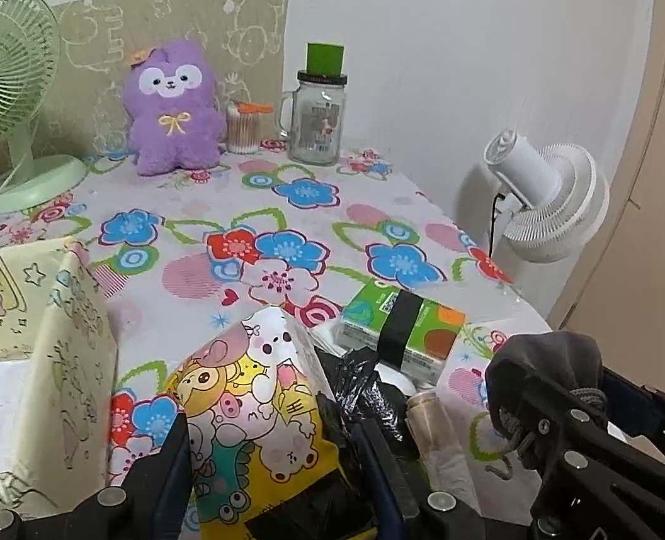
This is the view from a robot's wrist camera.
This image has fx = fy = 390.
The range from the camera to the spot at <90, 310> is 18.3 cm.
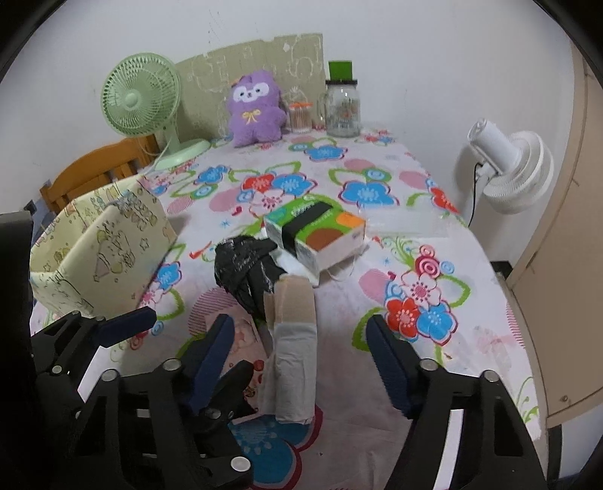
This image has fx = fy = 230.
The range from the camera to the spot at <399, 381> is 6.9 cm.
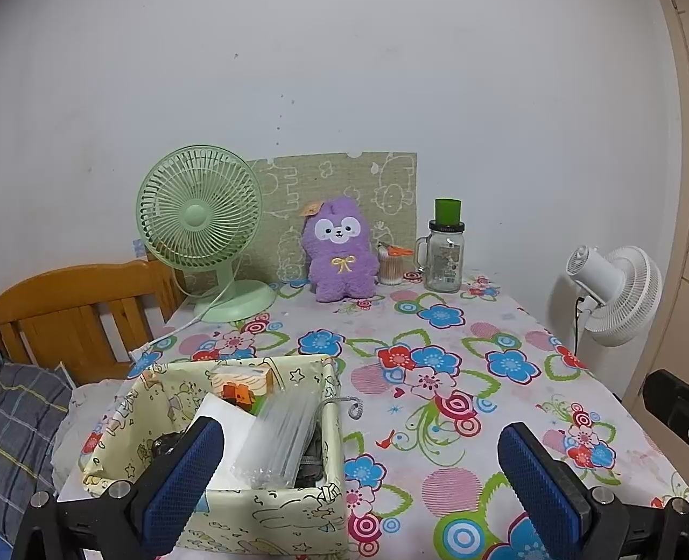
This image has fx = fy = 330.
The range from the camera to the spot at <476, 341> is 48.0 cm.
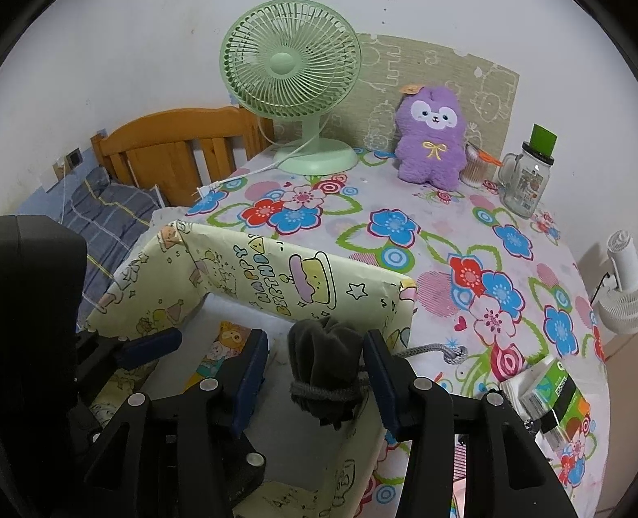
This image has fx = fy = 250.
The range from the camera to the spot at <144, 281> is 16.3 cm.
